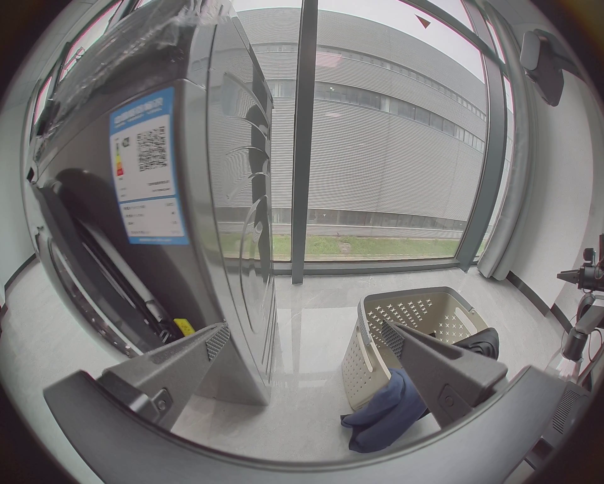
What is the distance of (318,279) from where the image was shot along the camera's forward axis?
1012 mm

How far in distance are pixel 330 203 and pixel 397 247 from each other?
2.032 ft

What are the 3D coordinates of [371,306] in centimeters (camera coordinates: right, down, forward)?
(19.9, 18.5, 42.7)

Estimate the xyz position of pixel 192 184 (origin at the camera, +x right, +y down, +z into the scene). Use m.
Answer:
(-0.075, -0.040, 0.097)

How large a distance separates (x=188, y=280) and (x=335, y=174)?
872 millimetres

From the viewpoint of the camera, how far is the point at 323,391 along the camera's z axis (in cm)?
44.3

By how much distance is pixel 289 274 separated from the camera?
1.02m

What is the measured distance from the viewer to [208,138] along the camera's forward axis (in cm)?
10.3

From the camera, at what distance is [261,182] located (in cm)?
31.8

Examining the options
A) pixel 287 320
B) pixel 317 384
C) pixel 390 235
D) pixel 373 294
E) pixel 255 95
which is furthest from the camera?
pixel 390 235

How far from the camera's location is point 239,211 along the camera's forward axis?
0.20 metres

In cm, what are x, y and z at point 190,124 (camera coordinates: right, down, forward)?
(-7.3, -7.7, 8.0)

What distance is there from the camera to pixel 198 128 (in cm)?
8.8

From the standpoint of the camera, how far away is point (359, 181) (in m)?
0.87

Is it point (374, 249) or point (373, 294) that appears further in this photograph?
point (374, 249)

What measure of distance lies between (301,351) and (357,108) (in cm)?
117.6

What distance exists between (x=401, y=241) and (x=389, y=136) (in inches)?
27.76

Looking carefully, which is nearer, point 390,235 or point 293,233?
point 293,233

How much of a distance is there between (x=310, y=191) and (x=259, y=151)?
63.0 cm

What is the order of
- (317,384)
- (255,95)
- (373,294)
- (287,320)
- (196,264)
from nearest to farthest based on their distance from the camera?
(196,264) → (255,95) → (373,294) → (317,384) → (287,320)

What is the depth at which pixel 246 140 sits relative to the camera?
197 mm

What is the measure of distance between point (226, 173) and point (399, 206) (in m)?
1.08

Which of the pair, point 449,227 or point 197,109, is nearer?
point 197,109
